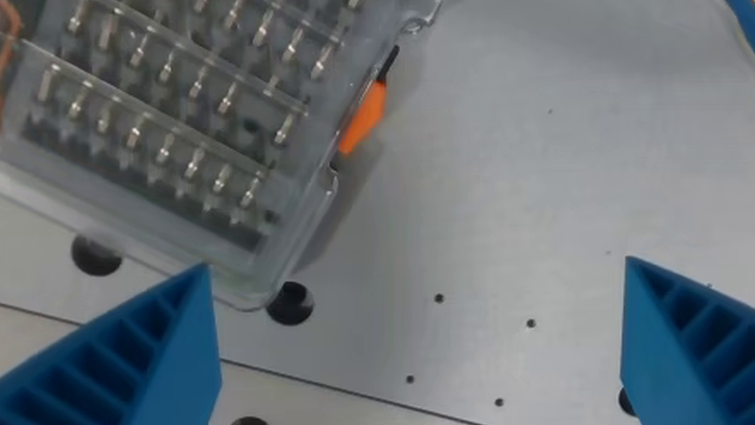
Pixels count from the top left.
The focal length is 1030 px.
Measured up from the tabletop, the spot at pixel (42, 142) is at 15 millimetres.
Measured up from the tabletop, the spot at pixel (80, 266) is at 0 millimetres.
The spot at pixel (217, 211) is 16 millimetres above the tabletop.
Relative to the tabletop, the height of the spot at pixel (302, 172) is 16 millimetres.
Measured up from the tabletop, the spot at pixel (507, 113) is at 0 millimetres.
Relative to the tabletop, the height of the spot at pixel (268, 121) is 17 millimetres.
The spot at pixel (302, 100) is 17 millimetres above the tabletop.
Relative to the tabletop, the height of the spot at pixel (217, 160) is 16 millimetres.
